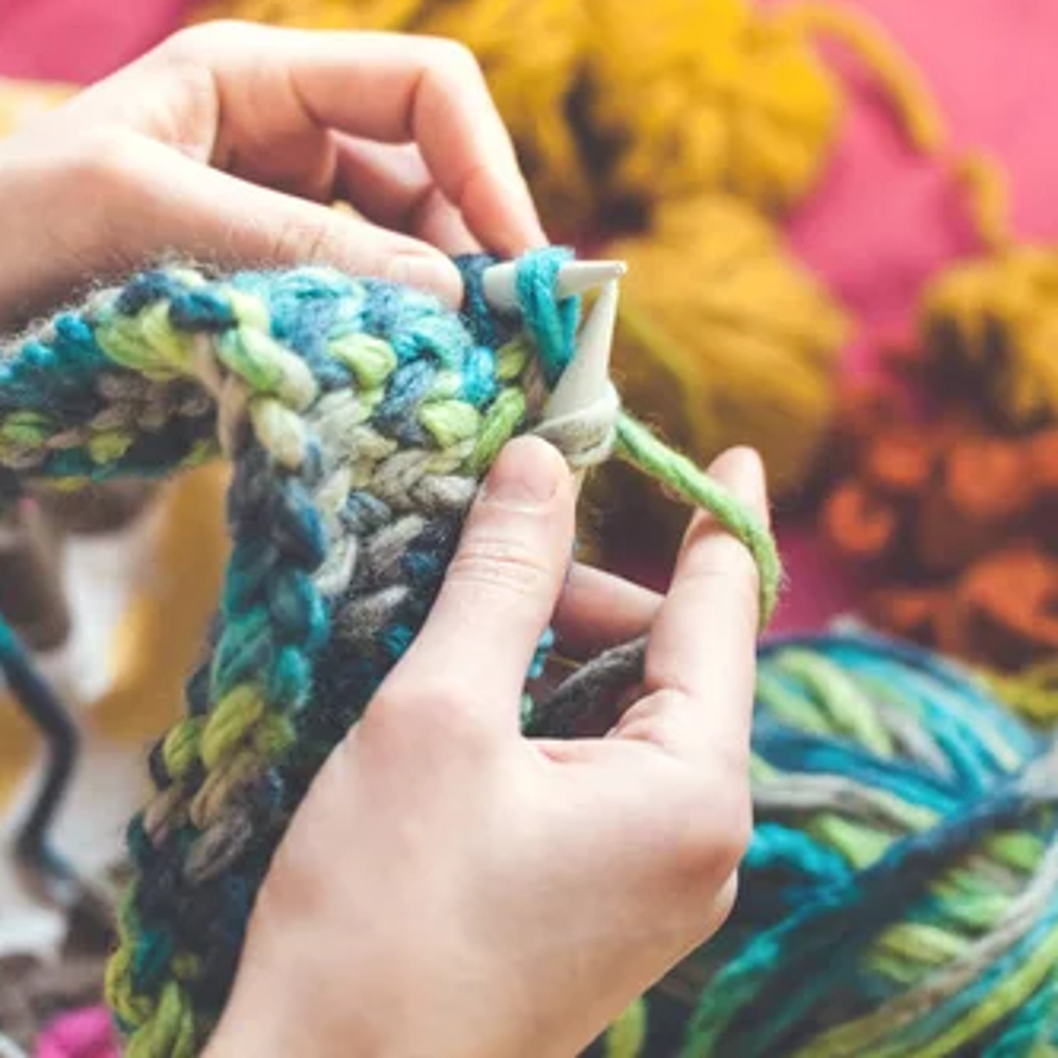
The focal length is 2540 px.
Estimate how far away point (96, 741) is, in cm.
63.0
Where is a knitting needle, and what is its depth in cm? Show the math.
Position in the image: (586, 382)
Edge pixels: (544, 662), (617, 265)
Span in pixels = √((617 - 544)² + (662 - 265)²) = 404 px
Real span ≈ 8.3 cm
Depth = focal length × real span / span in pixels = 2540 × 8.3 / 404 = 52.2 cm
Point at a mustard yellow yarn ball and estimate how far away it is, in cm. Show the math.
Position in the image: (725, 338)
Edge pixels: (665, 204), (799, 487)
Span in pixels = √((799 - 665)² + (487 - 204)²) = 313 px
Real span ≈ 8.8 cm
Depth = focal length × real span / span in pixels = 2540 × 8.8 / 313 = 71.4 cm
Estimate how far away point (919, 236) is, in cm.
78.3
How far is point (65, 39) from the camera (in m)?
0.788
